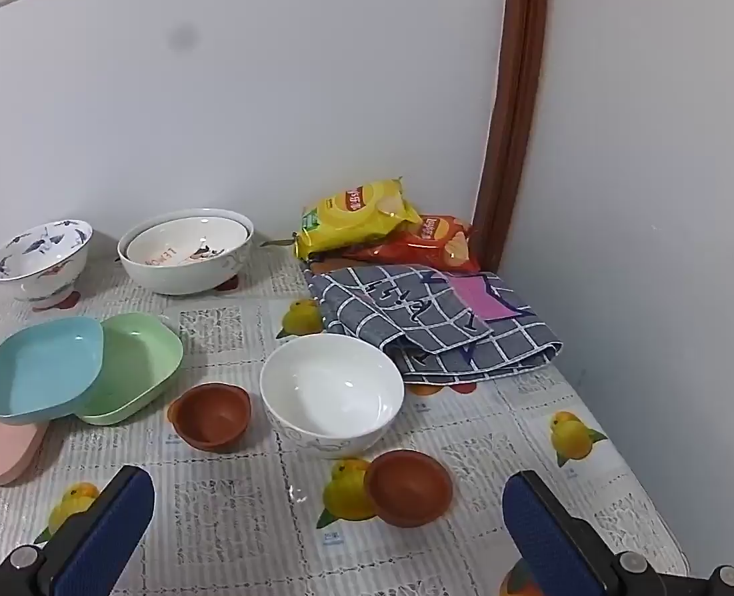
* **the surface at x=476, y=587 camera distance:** 25.2 centimeters.
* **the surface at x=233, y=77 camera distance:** 54.0 centimeters.
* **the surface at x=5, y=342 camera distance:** 32.1 centimeters.
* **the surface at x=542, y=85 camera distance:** 60.7 centimeters.
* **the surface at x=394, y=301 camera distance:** 50.4 centimeters.
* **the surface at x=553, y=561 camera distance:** 6.9 centimeters.
